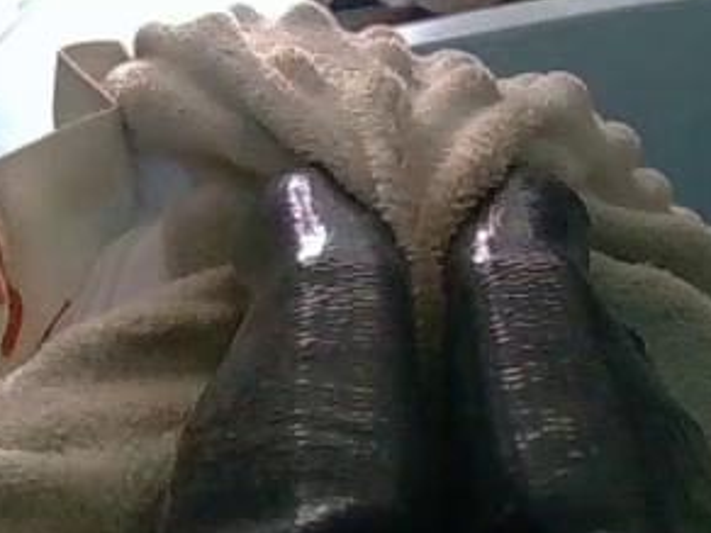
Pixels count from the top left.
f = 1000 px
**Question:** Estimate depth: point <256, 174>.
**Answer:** ~10.9 cm.

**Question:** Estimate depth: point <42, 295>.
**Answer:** ~13.1 cm.

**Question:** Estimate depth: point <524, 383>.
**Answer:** ~6.4 cm.

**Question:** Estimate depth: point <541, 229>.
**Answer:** ~8.1 cm.

